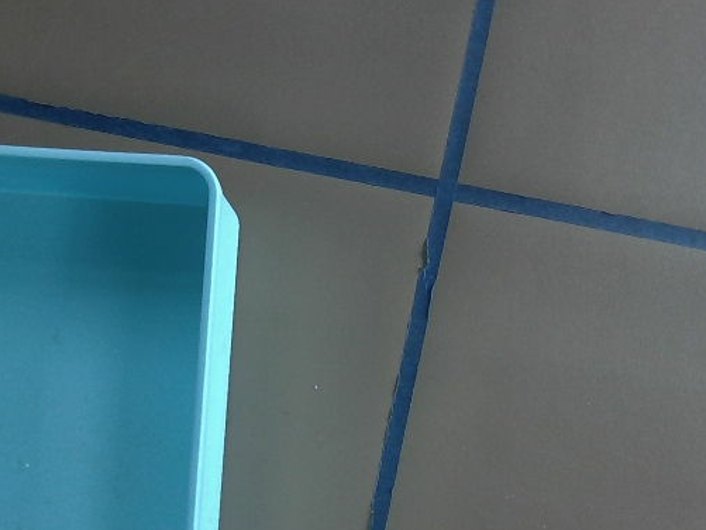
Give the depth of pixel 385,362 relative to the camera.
~36.3 cm
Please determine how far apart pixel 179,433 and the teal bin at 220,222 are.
~14.6 cm
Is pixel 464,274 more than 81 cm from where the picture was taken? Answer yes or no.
No
